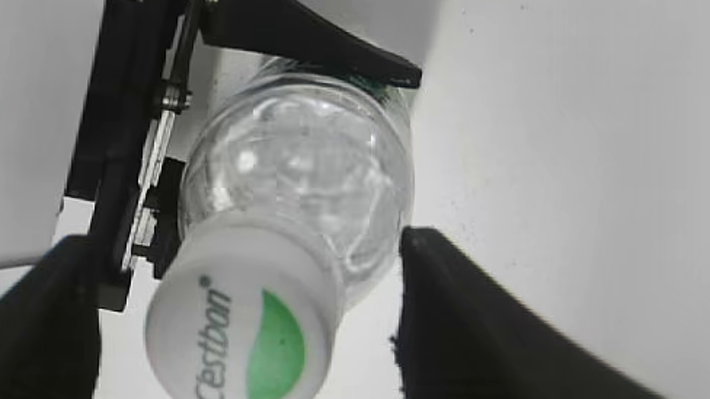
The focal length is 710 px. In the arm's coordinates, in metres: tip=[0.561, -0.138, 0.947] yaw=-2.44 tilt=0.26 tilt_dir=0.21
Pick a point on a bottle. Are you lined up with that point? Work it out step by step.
Bottle: at (304, 172)
Where the gripper would land: (249, 287)
Offset right in the image ≈ 0.003 m
Offset up in the image ≈ 0.005 m
Image right, in the arm's axes = (cos(yaw), sin(yaw)) = (cos(-2.44), sin(-2.44)) = (-0.764, -0.645)
Image up, in the arm's axes = (-sin(yaw), cos(yaw)) = (0.645, -0.764)
Move = offset right × image right + offset up × image up = 0.003 × (-0.764, -0.645) + 0.005 × (0.645, -0.764) = (0.001, -0.006) m
Goal = tip + move = (0.561, -0.138) + (0.001, -0.006) = (0.562, -0.144) m
Distance to move = √(0.001² + (-0.006)²) = 0.006 m
Lined up (within 0.02 m)? 0.006 < 0.02, so yes
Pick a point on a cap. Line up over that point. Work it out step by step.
Cap: at (240, 337)
Where the gripper would land: (249, 287)
Offset right in the image ≈ 0.000 m
Offset up in the image ≈ -0.004 m
Image right, in the arm's axes = (cos(yaw), sin(yaw)) = (cos(-2.44), sin(-2.44)) = (-0.764, -0.645)
Image up, in the arm's axes = (-sin(yaw), cos(yaw)) = (0.645, -0.764)
Move = offset right × image right + offset up × image up = 0.000 × (-0.764, -0.645) + (-0.004) × (0.645, -0.764) = (-0.003, 0.003) m
Goal = tip + move = (0.561, -0.138) + (-0.003, 0.003) = (0.558, -0.135) m
Distance to move = √((-0.003)² + 0.003²) = 0.004 m
Lined up before the move (within 0.02 m)? 0.004 < 0.02, so yes
